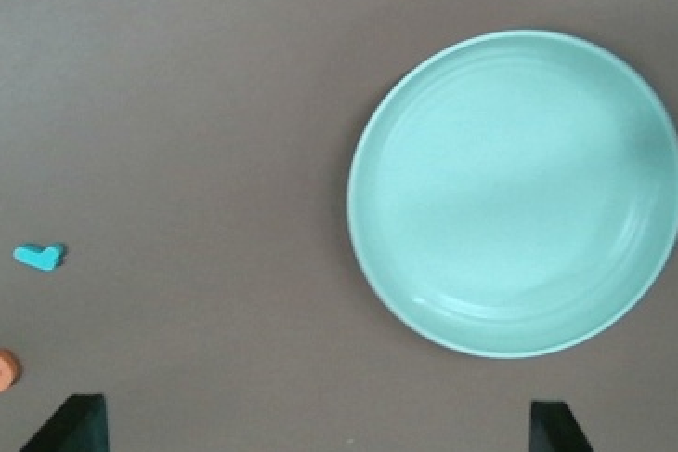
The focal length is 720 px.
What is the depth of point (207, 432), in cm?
47.5
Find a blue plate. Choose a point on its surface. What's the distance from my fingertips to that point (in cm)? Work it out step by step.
Where the fingertips would meet: at (325, 415), depth ≈ 16.4 cm
Blue plate: at (519, 183), depth ≈ 43.9 cm
Forward = object depth - fingertip depth = 43.9 - 16.4 = 27.5 cm
Right of the fingertips ≈ 10.0 cm
Down from the fingertips ≈ -4.2 cm
Distance = √(forward² + right² + down²) = √(27.5² + 10.0² + (-4.2)²) = 29.6 cm
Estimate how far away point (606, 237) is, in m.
0.44
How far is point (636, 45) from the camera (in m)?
0.43
